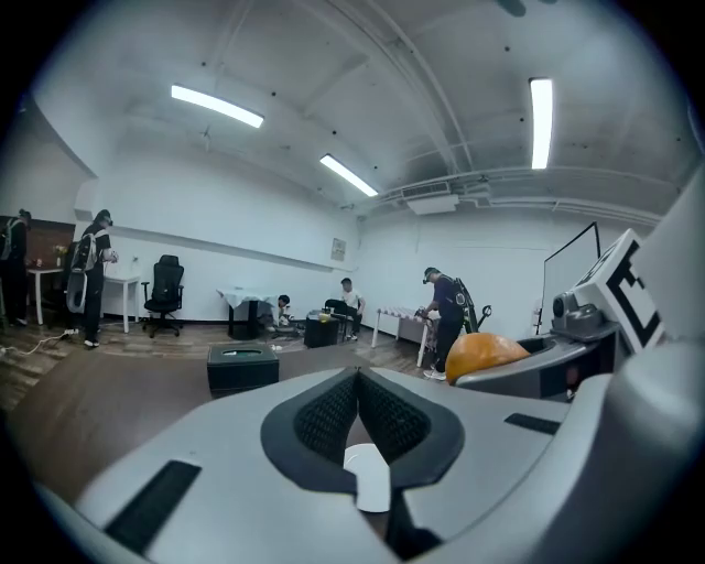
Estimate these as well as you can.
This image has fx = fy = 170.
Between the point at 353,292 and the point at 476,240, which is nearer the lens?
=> the point at 476,240
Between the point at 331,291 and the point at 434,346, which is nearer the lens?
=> the point at 434,346
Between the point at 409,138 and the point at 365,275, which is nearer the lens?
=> the point at 409,138
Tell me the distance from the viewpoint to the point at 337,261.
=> approx. 4.50 m
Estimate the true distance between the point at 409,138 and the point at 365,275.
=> approx. 3.37 m
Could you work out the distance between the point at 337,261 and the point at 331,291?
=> approx. 0.83 m
